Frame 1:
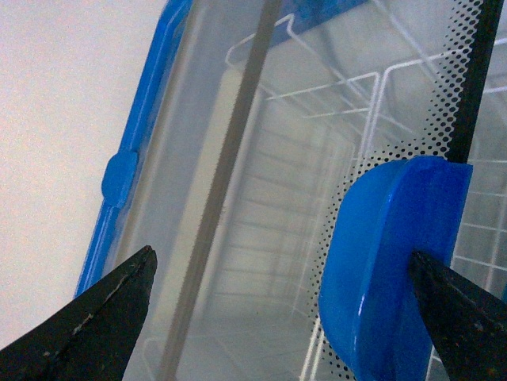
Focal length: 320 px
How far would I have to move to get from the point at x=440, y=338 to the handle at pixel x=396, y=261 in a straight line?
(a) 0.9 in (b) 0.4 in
a
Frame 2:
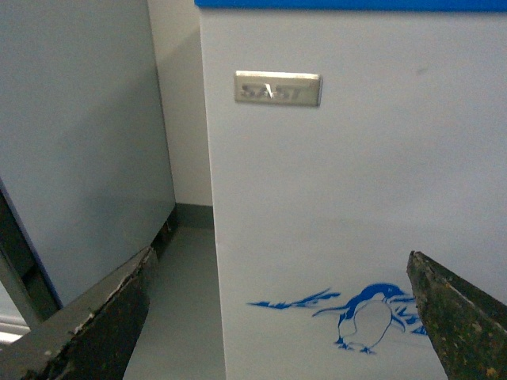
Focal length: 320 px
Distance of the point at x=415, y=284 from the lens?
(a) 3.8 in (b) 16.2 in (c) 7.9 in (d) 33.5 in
a
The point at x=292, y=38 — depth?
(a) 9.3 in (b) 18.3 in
a
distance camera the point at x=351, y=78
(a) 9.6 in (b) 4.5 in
a
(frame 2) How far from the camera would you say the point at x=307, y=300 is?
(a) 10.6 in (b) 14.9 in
b
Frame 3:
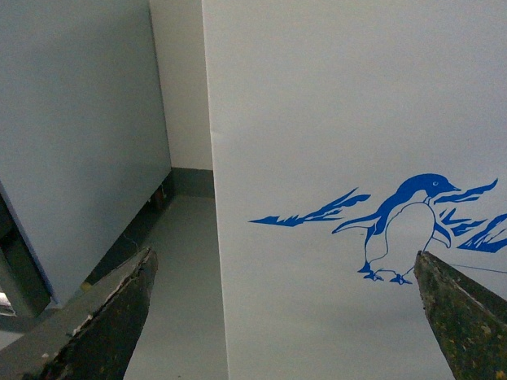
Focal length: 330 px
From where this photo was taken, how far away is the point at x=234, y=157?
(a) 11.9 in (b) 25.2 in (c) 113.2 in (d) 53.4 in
a
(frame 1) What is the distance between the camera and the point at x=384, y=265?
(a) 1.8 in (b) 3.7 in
b
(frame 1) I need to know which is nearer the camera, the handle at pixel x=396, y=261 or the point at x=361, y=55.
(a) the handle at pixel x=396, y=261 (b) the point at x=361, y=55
a
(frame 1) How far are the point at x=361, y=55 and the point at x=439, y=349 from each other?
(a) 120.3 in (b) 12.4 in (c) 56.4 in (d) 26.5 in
b
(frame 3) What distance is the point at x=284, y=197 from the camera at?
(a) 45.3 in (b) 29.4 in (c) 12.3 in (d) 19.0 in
c
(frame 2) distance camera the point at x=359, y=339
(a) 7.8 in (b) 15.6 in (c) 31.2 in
b
